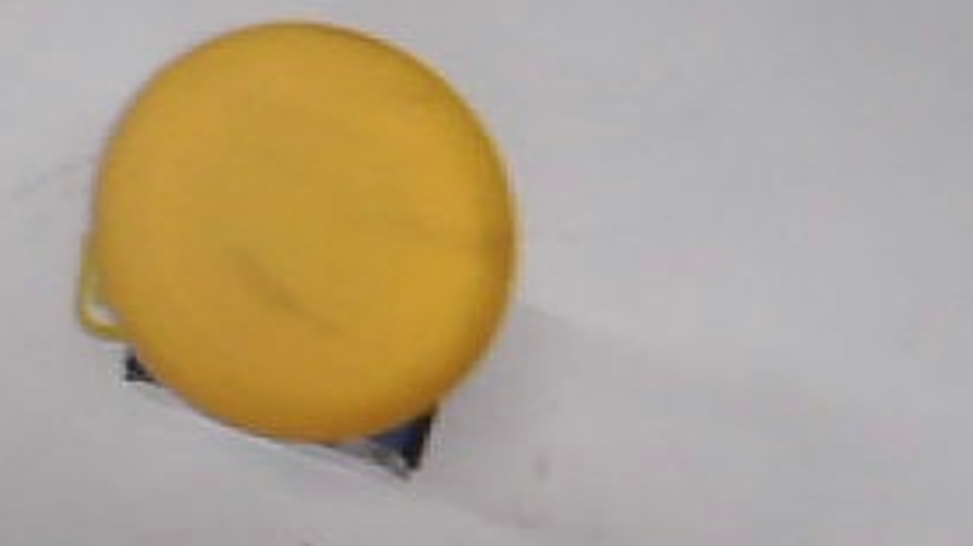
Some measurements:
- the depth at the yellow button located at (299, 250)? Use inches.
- 6.1in
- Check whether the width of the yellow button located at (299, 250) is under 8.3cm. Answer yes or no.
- yes
